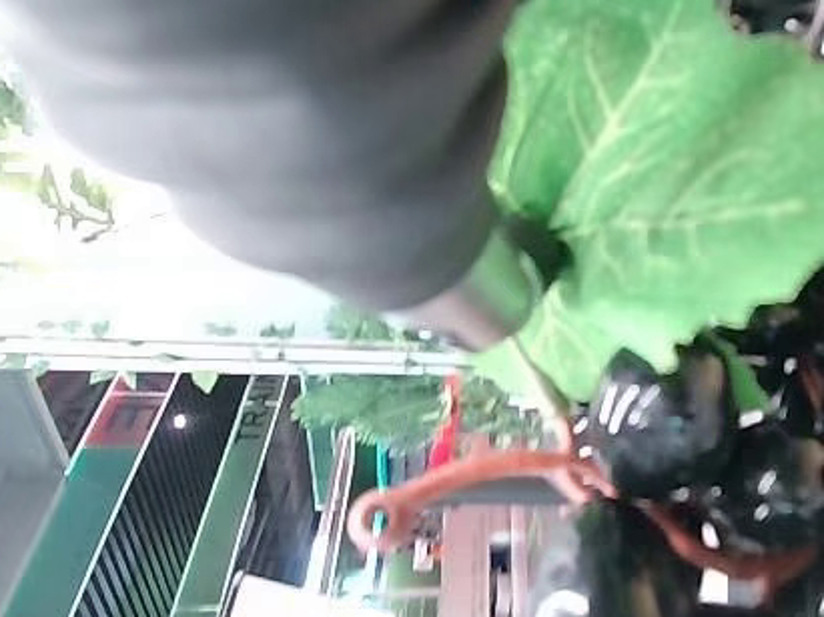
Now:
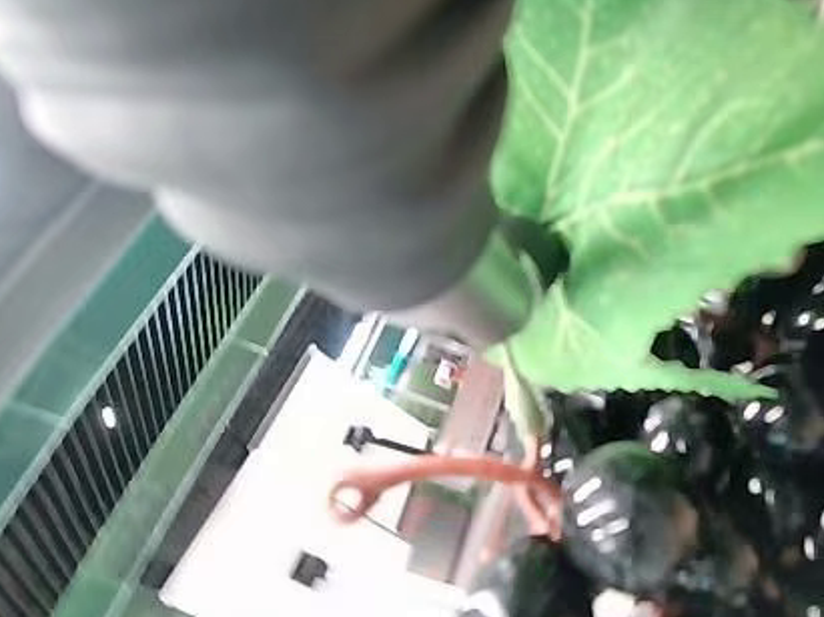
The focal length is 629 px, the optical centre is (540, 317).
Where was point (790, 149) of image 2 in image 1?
moved
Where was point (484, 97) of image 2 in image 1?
on the gripper
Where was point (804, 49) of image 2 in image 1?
moved
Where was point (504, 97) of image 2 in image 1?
on the gripper
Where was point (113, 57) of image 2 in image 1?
on the gripper
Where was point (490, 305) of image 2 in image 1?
on the gripper
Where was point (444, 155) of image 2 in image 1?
on the gripper
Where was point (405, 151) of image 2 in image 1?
on the gripper
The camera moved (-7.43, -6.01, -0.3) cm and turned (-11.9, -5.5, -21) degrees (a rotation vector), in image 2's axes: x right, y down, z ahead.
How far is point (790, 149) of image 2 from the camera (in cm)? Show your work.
In image 1: it moved, so can't triangulate
Depth ≈ 8.6 cm
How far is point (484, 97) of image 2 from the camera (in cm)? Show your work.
In image 1: it moves with the camera, so can't triangulate
Depth ≈ 6.3 cm
